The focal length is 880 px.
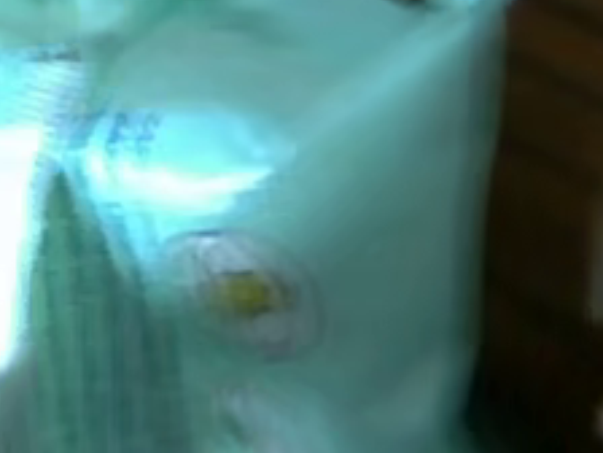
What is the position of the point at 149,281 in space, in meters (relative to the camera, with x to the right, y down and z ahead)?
(-0.014, 0.005, 0.077)

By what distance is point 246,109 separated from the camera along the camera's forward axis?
0.076m

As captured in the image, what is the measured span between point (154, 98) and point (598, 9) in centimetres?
4.2

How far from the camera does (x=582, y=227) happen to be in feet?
0.289

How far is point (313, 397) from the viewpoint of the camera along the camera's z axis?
0.082 m

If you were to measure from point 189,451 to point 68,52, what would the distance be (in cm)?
3.9

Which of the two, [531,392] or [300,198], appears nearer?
[300,198]

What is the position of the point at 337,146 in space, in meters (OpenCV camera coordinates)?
(0.003, -0.007, 0.077)

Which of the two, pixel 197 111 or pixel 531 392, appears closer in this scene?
pixel 197 111

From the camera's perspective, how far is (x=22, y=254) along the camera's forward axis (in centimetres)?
7.9

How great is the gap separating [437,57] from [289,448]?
0.038 metres

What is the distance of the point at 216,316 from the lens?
7.8 centimetres

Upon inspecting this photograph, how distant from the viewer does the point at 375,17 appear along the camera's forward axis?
0.275 ft

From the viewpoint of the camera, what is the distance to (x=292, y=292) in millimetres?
78

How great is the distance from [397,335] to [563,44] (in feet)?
0.104

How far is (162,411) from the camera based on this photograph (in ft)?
0.264

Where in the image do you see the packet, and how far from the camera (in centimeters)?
(238, 327), 7.8 centimeters
